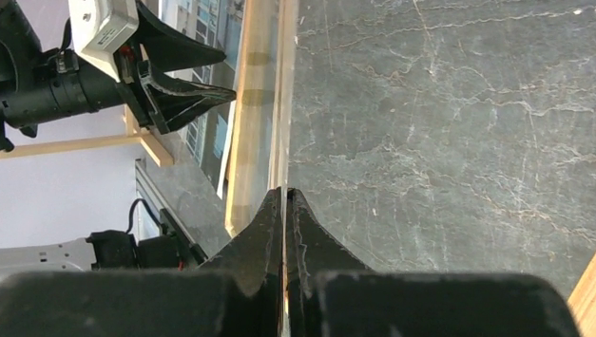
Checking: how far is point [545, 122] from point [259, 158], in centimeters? 27.8 cm
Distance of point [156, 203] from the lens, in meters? 0.803 m
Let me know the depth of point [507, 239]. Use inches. 8.5 in
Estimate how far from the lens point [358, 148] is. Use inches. 11.8 in
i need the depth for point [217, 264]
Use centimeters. 8.1 cm
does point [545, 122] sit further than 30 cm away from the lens no
